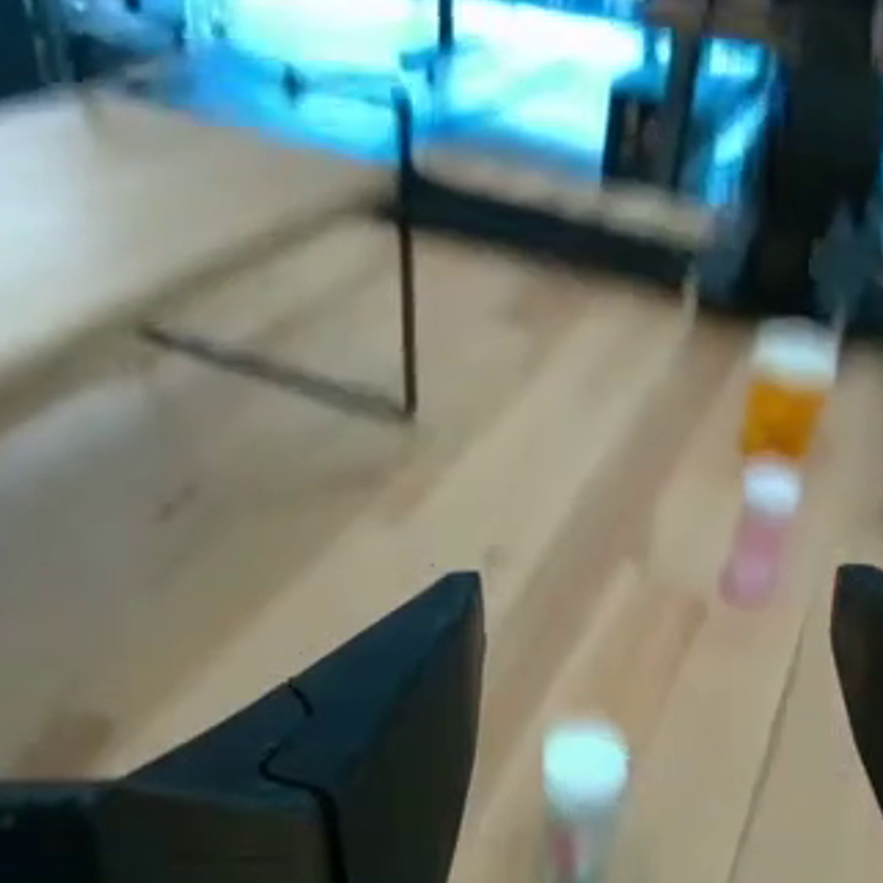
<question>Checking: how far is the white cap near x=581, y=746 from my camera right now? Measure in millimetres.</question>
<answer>276 millimetres.</answer>
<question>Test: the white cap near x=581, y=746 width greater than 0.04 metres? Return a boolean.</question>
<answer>False</answer>
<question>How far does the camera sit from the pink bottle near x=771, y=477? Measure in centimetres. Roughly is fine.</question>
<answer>40 centimetres.</answer>
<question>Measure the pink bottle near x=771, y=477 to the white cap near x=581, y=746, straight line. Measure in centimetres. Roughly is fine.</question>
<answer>17 centimetres.</answer>
